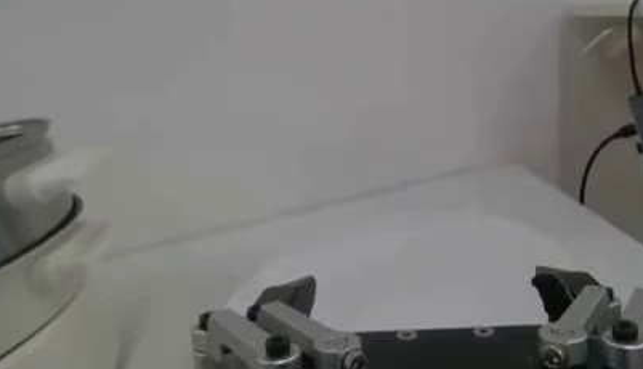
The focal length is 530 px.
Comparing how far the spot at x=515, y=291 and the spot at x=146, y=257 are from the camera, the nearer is the spot at x=515, y=291.
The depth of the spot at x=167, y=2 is 679 mm.
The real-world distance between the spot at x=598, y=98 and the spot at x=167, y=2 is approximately 623 mm.
